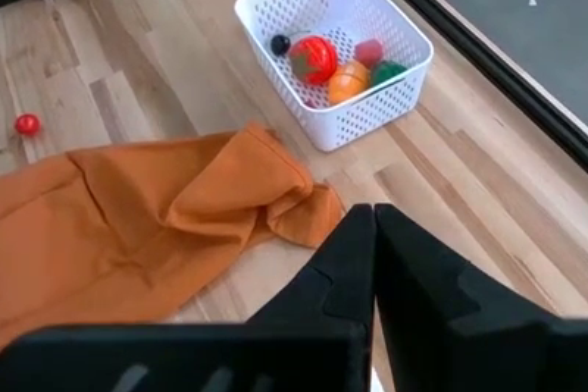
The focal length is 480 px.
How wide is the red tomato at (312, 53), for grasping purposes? about 5.0 centimetres
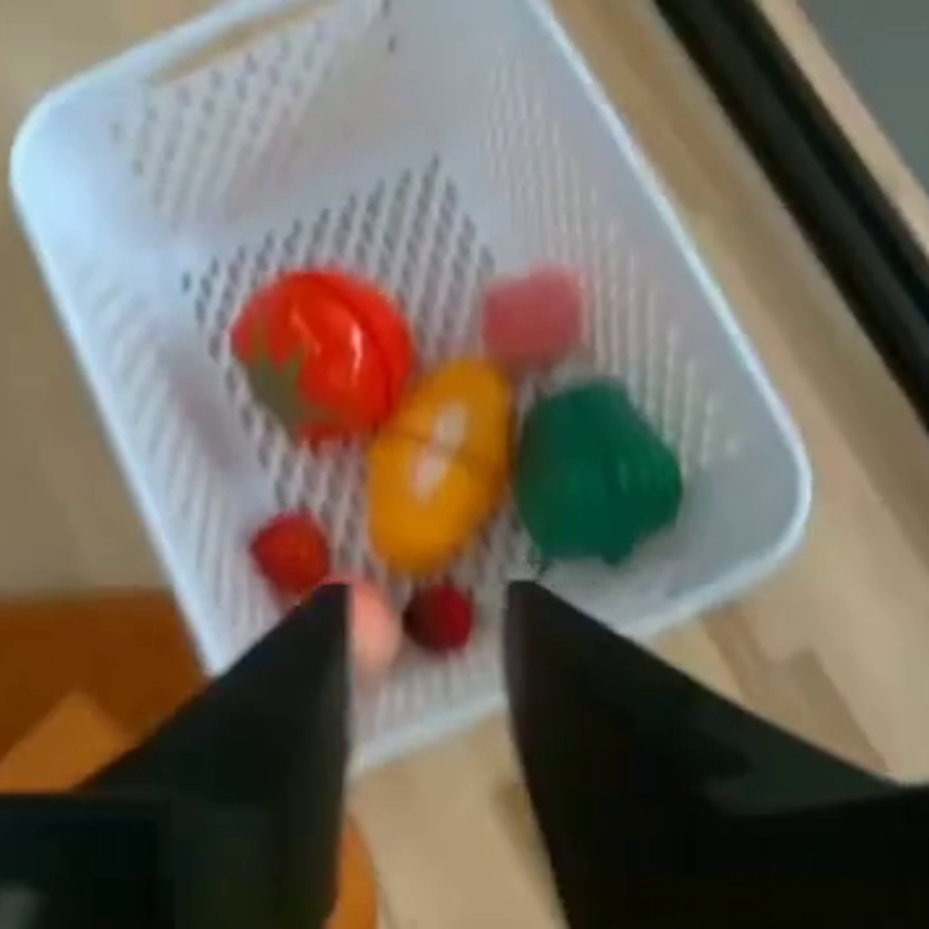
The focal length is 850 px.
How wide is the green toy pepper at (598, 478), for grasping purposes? about 4.5 centimetres
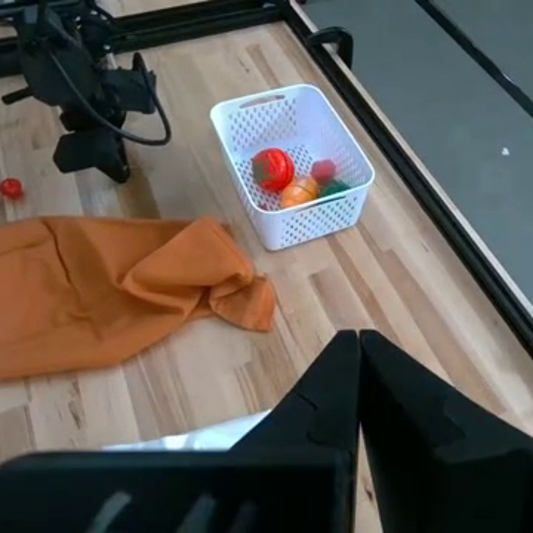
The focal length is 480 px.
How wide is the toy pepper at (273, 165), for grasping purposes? about 5.0 centimetres
